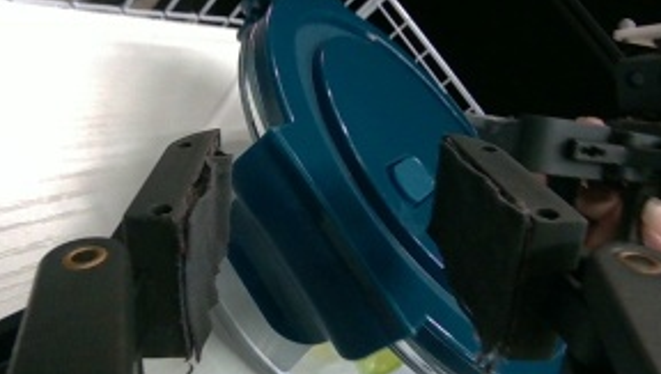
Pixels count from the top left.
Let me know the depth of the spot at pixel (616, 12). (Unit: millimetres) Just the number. 1035
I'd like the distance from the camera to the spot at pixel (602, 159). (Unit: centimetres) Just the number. 23
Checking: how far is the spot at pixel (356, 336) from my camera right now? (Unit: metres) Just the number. 0.11
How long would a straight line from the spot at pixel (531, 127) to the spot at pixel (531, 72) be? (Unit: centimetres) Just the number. 96
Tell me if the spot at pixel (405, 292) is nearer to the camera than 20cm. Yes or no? yes
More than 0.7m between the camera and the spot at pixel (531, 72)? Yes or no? yes
